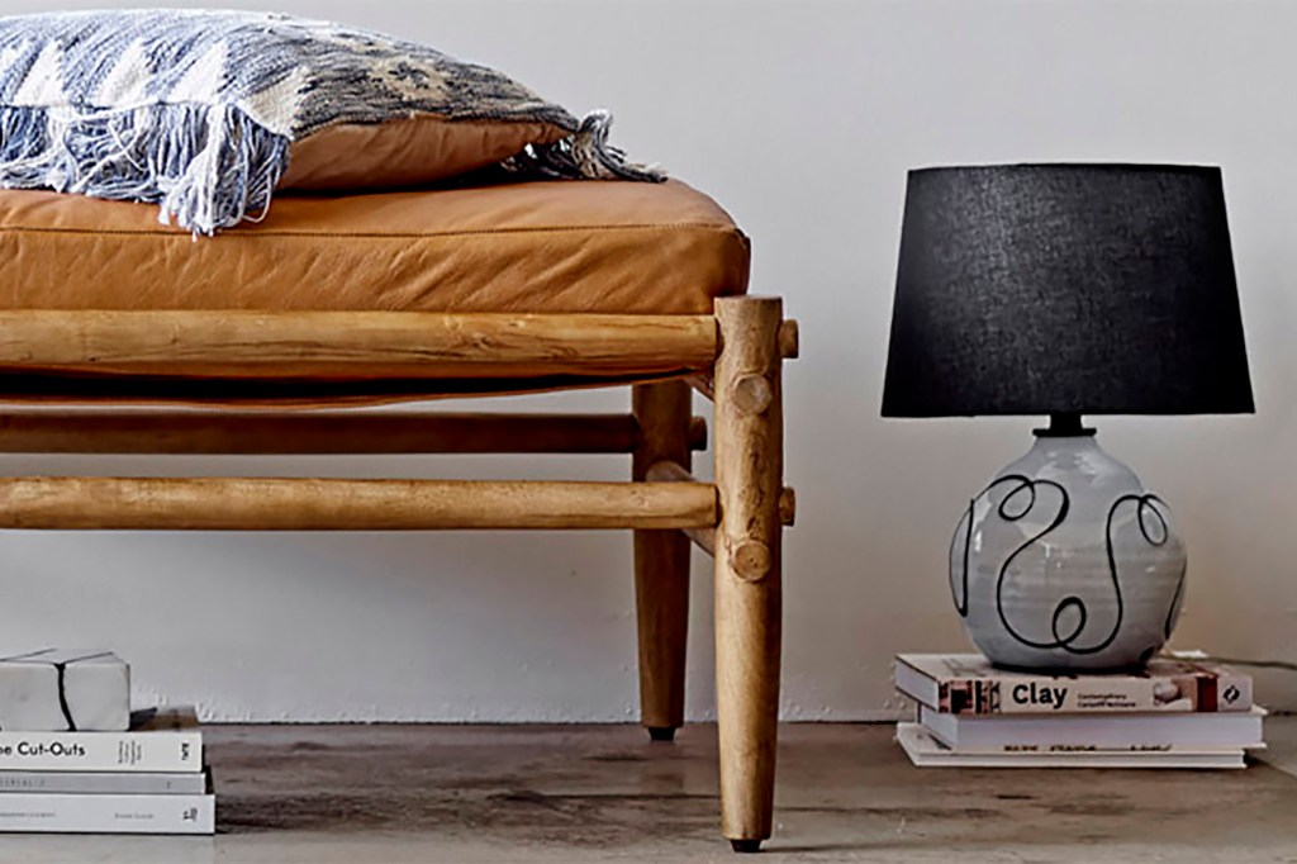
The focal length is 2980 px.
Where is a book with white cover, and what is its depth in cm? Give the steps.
Pixel: (1058, 759)
Opposite edges: (902, 746), (1244, 762)
Apparent size = sqrt((1244 - 902)^2 + (762 - 746)^2) = 342 px
Physical size: about 27.6 cm
Depth = focal length * physical size / apparent size = 2980 * 27.6 / 342 = 240.5 cm
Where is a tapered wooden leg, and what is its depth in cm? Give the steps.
Pixel: (750, 561)
Opposite edges: (746, 850), (750, 298)
Apparent size = sqrt((750 - 746)^2 + (850 - 298)^2) = 552 px
Physical size: about 38.2 cm
Depth = focal length * physical size / apparent size = 2980 * 38.2 / 552 = 206.2 cm
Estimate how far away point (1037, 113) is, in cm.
269.2
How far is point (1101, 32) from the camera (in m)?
2.692
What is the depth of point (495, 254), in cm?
204.8
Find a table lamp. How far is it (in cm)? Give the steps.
Pixel: (1065, 359)
Opposite edges: (1065, 167), (1065, 669)
Apparent size = 669 - 167 = 502 px
Physical size: about 39.7 cm
Depth = focal length * physical size / apparent size = 2980 * 39.7 / 502 = 235.7 cm
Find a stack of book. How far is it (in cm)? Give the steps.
Pixel: (1077, 716)
Opposite edges: (901, 724), (1260, 718)
Apparent size = sqrt((1260 - 901)^2 + (724 - 718)^2) = 359 px
Physical size: about 29.0 cm
Depth = focal length * physical size / apparent size = 2980 * 29.0 / 359 = 240.7 cm
